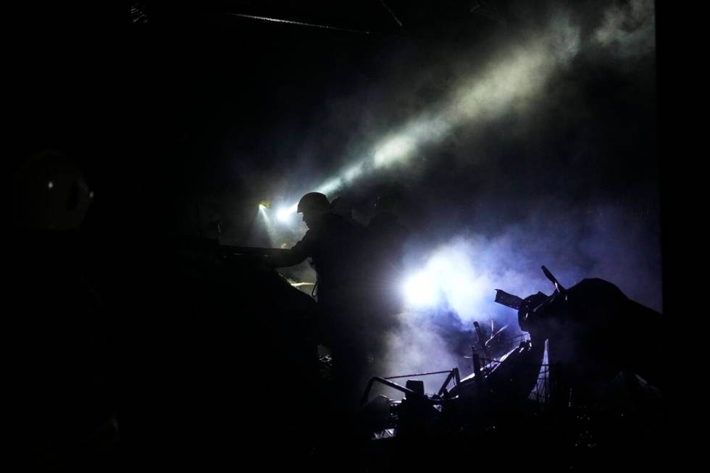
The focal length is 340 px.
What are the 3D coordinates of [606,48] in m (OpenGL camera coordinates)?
(6.99, 5.24, -9.56)

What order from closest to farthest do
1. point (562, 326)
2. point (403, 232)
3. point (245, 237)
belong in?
point (562, 326) → point (403, 232) → point (245, 237)

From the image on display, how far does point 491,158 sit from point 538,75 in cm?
413

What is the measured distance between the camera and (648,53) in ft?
30.3

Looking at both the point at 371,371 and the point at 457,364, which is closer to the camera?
the point at 371,371

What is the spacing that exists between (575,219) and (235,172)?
1325 centimetres

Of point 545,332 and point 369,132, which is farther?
point 369,132

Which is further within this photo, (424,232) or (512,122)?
(424,232)

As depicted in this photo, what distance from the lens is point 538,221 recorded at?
48.0 ft

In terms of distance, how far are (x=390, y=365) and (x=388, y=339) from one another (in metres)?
0.54

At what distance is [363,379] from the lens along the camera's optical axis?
5.59 metres

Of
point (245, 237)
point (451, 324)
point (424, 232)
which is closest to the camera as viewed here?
point (451, 324)

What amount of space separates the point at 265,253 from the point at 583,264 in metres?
12.9

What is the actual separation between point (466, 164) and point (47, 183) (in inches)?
573

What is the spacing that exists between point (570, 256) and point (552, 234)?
110 centimetres

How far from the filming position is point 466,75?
10828mm

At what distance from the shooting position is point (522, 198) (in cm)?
1498

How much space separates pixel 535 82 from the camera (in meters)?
11.0

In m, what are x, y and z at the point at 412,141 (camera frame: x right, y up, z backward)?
(2.36, 3.90, -14.10)

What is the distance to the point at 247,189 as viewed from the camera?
13.1 metres

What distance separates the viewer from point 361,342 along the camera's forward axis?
221 inches

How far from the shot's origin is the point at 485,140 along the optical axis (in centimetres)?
1366

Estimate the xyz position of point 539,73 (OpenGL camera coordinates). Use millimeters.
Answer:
(5675, 5017, -10570)
